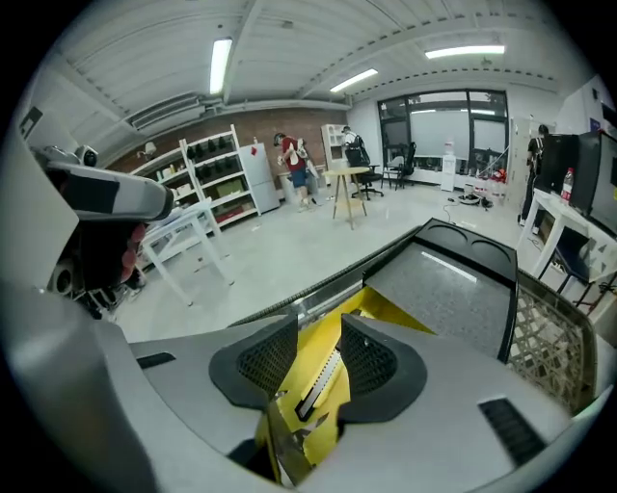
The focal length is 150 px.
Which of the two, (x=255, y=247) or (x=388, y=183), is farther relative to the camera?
(x=388, y=183)

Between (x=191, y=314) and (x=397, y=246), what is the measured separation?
66.68 inches

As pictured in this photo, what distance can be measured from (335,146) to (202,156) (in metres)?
3.792

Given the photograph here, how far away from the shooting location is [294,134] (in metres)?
3.419

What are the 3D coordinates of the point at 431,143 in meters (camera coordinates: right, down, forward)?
(3.112, -2.674, 2.723)

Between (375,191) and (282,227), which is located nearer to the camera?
(282,227)

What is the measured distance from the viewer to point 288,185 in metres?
3.532

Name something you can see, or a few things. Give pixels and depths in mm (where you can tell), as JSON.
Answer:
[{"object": "utility knife", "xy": [316, 385]}, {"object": "box", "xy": [382, 308], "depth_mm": 220}, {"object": "mesh basket", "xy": [550, 337]}, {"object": "grey cart tray", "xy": [452, 288]}]

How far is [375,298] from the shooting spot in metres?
0.229

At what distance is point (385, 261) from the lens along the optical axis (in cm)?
22.0

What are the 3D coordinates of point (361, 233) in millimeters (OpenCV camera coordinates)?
(578, -140, 1712)

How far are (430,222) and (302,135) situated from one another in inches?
177.99

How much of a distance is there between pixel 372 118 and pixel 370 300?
18.085ft

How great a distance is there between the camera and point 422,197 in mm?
2403

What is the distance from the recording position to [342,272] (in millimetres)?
307

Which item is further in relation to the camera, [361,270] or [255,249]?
[255,249]

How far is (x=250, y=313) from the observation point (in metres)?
1.031

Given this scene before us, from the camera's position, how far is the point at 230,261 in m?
1.739
